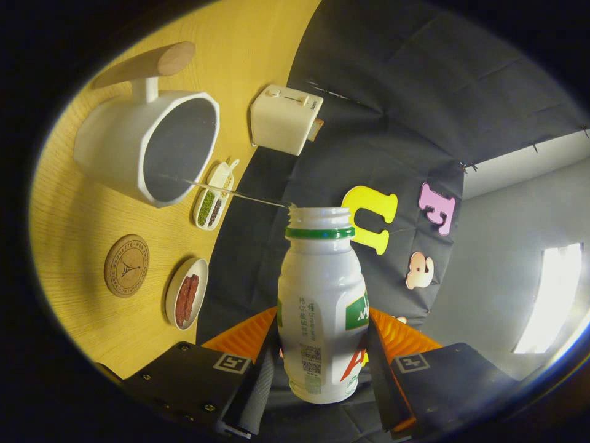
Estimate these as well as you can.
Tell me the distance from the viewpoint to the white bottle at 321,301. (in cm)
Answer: 9.1 cm
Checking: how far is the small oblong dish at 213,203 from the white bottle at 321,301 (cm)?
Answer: 49.6 cm
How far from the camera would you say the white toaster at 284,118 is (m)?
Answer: 0.525 m
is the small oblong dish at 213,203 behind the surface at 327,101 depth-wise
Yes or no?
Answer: No
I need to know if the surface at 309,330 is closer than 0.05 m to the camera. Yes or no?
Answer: No
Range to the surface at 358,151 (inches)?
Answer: 40.0 in
